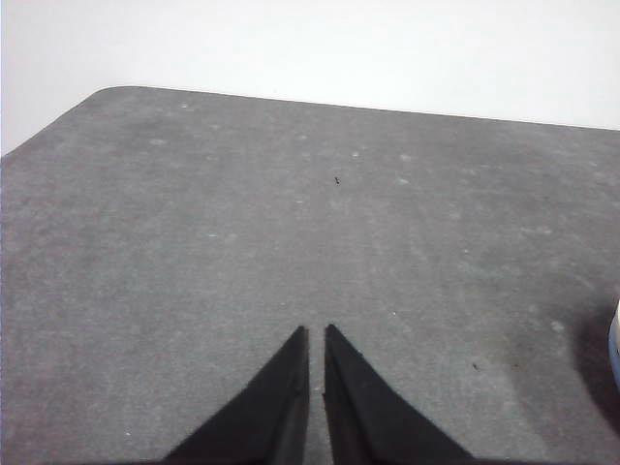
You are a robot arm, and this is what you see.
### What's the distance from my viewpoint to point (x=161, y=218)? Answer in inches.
~15.2 inches.

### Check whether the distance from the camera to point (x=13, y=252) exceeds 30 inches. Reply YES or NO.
NO.

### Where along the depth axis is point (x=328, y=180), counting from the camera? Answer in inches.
~19.1 inches.

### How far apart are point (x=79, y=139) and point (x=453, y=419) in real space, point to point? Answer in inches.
~19.1 inches.

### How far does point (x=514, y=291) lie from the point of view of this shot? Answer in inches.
~13.7 inches.

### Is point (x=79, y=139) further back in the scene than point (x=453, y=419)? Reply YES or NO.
YES.

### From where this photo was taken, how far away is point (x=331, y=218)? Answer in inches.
~16.4 inches.

